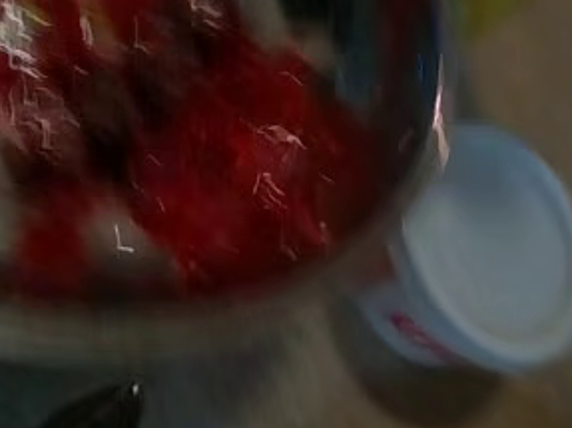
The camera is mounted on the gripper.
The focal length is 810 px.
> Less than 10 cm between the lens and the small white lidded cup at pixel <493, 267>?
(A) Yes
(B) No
(B) No
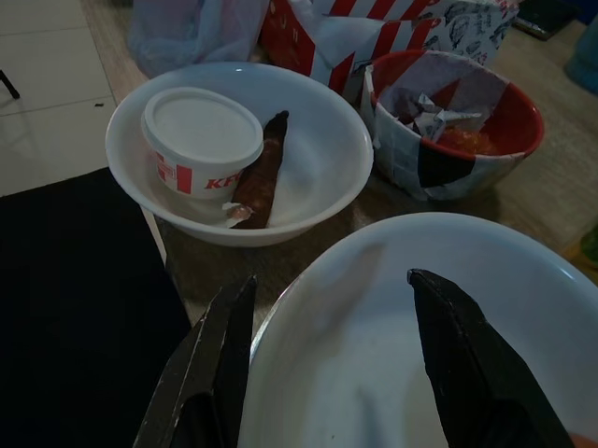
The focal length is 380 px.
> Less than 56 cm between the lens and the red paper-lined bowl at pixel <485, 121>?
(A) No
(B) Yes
(B) Yes
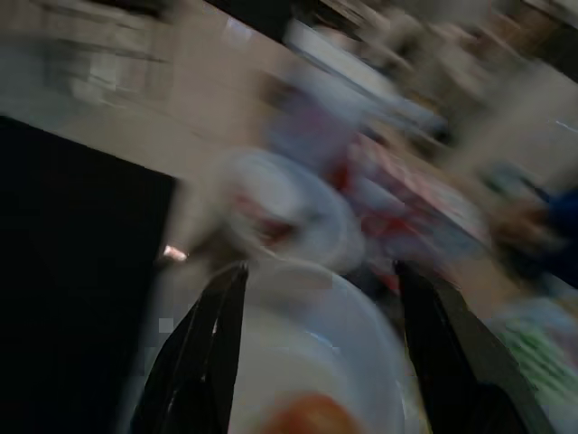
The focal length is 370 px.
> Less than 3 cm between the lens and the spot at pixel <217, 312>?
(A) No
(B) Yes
(A) No
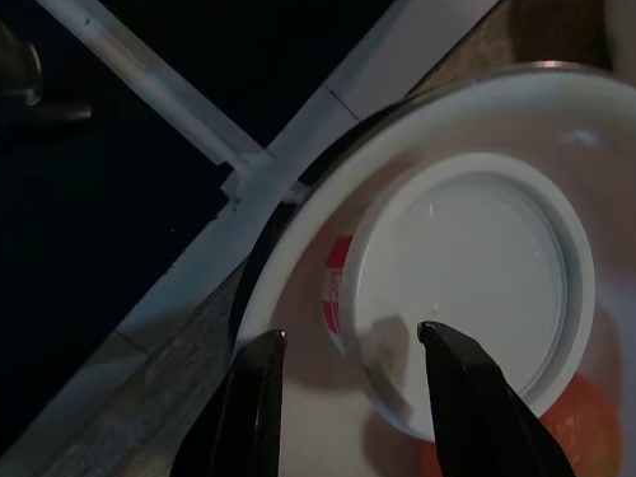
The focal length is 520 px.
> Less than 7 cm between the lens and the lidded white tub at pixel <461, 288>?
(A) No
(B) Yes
(A) No
